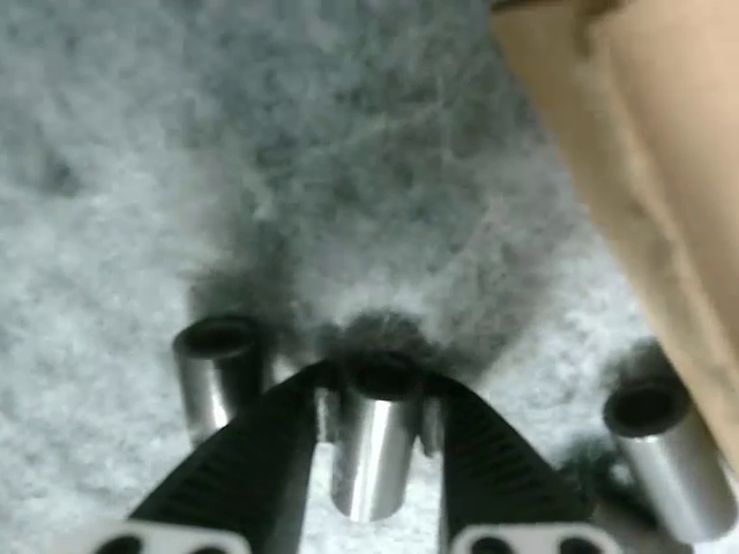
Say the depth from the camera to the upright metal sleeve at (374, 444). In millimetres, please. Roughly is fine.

107 mm

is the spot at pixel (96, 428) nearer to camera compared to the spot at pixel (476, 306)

no

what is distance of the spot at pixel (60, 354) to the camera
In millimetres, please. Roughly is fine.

116 mm

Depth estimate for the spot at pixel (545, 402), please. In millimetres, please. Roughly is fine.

116 mm

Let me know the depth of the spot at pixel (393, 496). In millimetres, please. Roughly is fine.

115 mm

